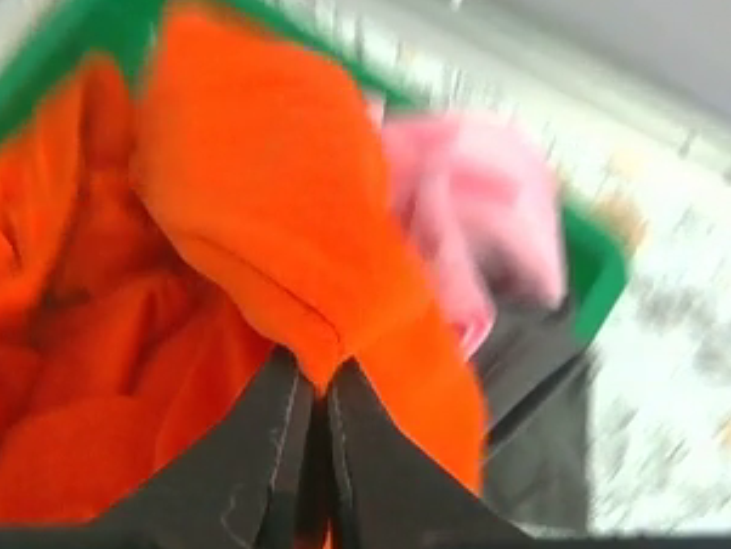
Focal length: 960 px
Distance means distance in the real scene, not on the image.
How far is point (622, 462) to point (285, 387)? They're about 340 mm apart.
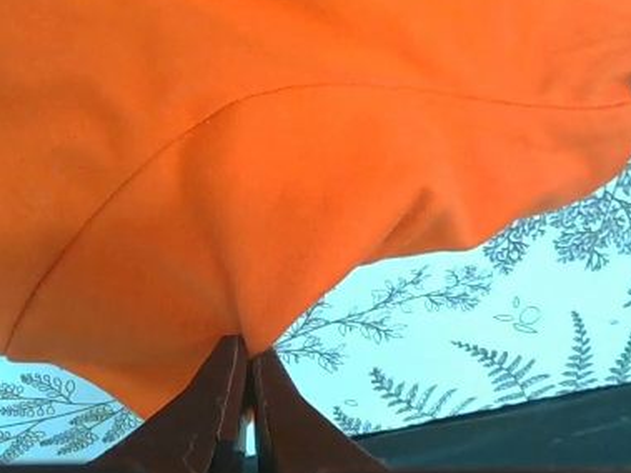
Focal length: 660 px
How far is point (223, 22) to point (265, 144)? They're about 30 mm apart.
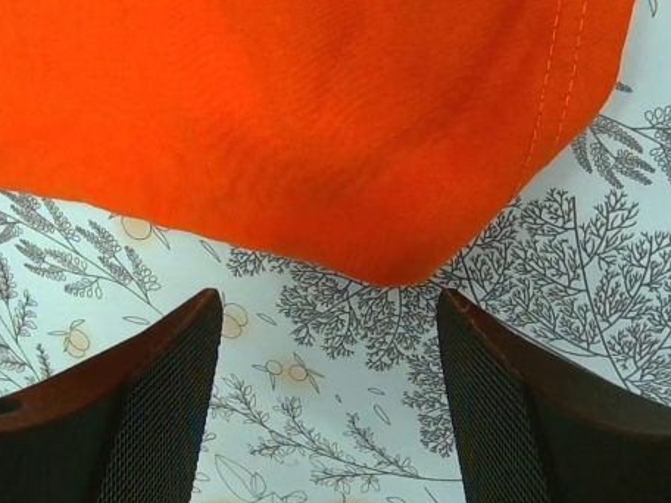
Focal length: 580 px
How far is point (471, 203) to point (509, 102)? They're about 29 mm apart.
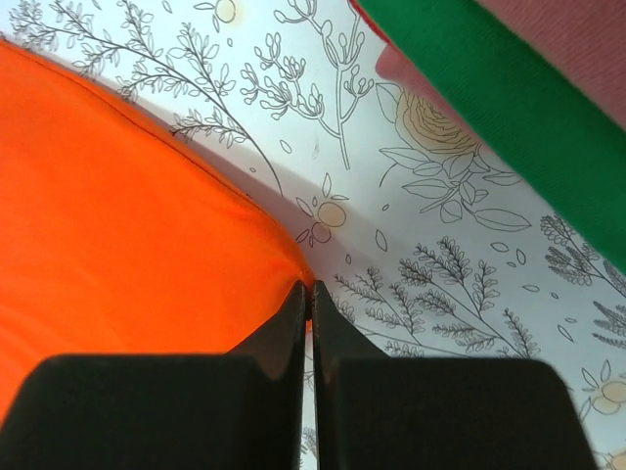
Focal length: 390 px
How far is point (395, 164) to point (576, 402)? They're about 129 mm apart.
